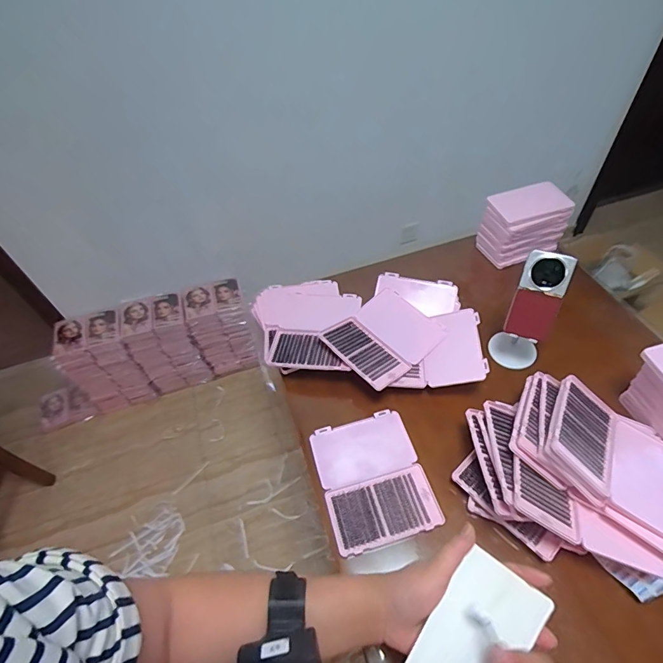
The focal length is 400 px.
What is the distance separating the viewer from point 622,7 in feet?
5.072

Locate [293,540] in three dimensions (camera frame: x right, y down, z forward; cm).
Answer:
(-13.8, 76.1, 146.7)

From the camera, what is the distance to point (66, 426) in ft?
5.991

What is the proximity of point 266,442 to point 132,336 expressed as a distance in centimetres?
69.1

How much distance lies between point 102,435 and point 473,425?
173.5 centimetres

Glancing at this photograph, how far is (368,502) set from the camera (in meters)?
0.700

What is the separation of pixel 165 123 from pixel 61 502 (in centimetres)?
160.0

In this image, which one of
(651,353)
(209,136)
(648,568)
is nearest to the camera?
(648,568)

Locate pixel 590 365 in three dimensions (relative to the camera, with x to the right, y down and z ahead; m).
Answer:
(0.566, 0.074, 0.877)

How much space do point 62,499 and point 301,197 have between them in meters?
1.603

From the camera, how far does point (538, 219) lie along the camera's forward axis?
3.146ft

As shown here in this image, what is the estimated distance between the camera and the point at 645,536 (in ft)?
1.894

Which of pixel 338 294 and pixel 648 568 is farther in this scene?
pixel 338 294

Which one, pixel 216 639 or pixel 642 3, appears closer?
pixel 216 639

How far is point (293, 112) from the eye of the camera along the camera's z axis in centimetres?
130.4

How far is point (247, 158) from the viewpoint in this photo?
4.230ft

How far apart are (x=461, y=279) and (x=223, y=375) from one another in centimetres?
126.1

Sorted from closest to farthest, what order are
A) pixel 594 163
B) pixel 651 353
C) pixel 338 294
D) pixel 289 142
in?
pixel 651 353 → pixel 338 294 → pixel 289 142 → pixel 594 163

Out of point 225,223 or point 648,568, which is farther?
point 225,223

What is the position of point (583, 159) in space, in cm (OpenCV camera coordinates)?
(122.5, -83.7, 195.0)

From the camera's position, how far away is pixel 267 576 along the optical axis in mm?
411

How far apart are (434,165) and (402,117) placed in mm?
295

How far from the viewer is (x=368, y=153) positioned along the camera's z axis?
165.7 centimetres
